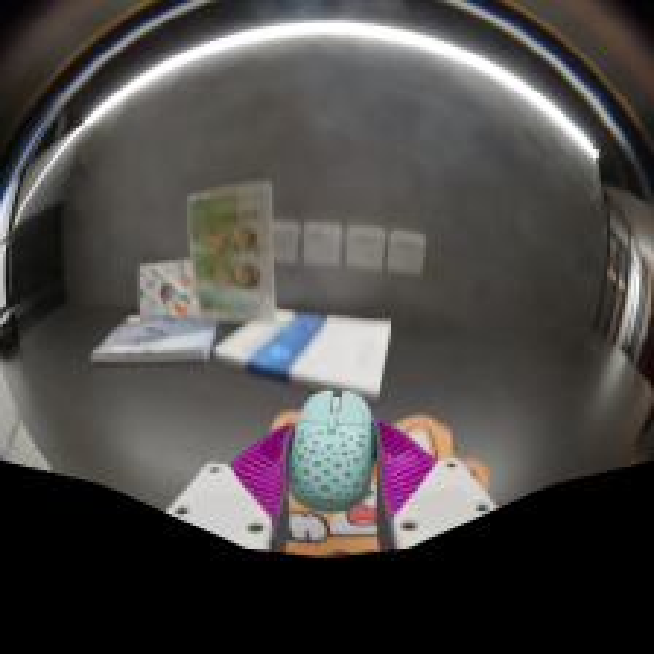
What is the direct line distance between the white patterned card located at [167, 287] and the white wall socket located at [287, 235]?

36 cm

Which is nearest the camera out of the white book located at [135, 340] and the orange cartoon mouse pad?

the orange cartoon mouse pad

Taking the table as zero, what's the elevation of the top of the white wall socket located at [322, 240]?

24 cm

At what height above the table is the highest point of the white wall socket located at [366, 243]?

24 cm

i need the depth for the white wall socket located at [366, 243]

58 cm

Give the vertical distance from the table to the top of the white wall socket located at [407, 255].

24 cm

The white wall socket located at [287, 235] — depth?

58 cm

